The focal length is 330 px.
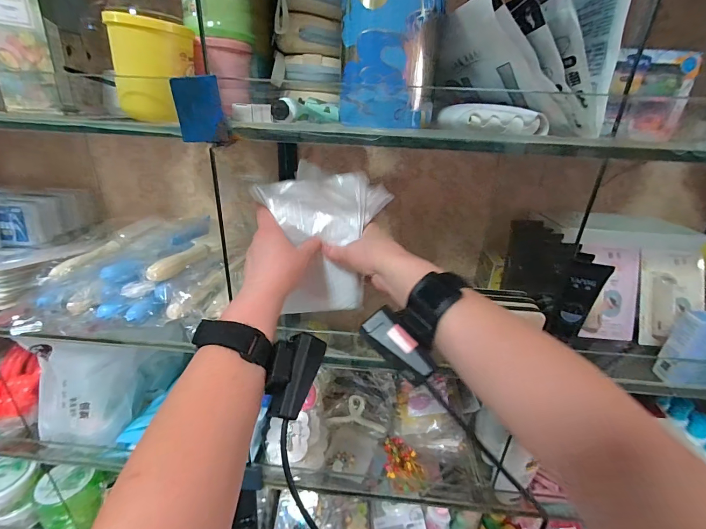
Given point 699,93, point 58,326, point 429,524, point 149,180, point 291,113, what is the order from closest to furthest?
point 291,113
point 58,326
point 699,93
point 149,180
point 429,524

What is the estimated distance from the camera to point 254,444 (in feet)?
1.741

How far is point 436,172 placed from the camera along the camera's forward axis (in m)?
0.561

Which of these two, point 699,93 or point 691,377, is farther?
point 699,93

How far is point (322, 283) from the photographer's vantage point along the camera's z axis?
428 mm

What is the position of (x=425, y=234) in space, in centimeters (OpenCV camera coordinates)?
(13.2, -5.5, 60.6)

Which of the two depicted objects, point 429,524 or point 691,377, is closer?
point 691,377

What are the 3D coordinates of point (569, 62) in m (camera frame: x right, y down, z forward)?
(0.193, -0.181, 0.298)

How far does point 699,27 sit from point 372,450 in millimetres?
771

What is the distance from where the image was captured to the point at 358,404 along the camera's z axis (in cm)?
59.8

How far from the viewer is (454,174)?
0.556 metres

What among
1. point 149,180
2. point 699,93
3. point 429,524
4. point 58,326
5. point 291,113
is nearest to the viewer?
point 291,113

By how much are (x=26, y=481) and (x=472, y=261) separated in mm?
945

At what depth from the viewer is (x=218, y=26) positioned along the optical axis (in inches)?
14.66

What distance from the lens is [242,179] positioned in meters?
0.561

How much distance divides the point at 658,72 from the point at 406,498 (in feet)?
2.095

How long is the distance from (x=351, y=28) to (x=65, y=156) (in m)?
0.641

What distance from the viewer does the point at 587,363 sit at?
0.724 ft

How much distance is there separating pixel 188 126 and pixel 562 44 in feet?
1.113

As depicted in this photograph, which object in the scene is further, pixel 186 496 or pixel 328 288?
pixel 328 288

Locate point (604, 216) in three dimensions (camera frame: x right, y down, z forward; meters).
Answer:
(0.373, -0.071, 0.495)

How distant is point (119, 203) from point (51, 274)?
0.823 feet

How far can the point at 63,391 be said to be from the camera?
1.535ft
